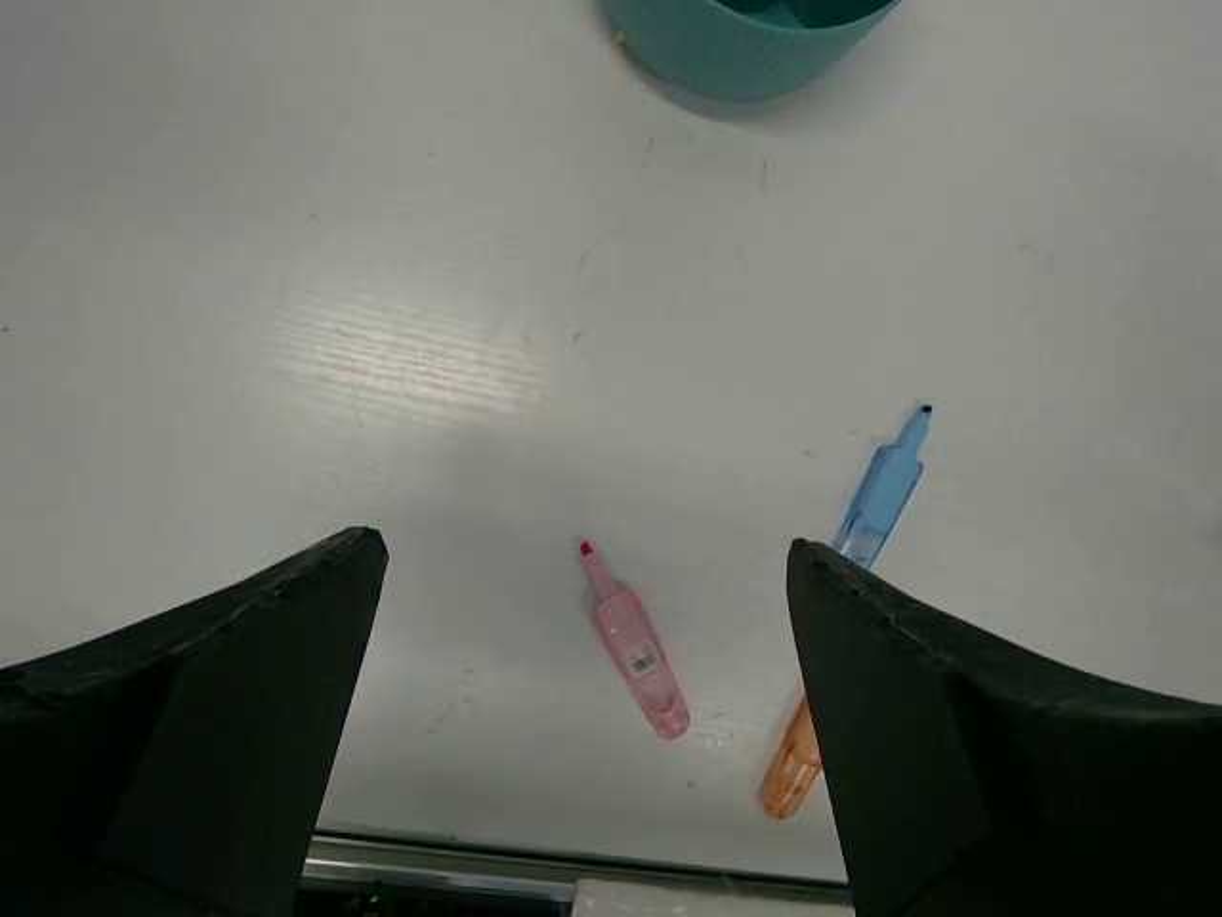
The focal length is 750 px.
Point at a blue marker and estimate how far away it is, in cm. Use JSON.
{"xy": [892, 476], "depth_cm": 41.4}
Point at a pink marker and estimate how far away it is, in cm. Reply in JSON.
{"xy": [621, 621], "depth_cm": 39.2}
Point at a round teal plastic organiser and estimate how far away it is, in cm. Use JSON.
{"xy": [728, 48], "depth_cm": 32.5}
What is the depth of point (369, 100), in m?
0.365
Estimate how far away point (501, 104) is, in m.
0.376
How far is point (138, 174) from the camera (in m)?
0.349
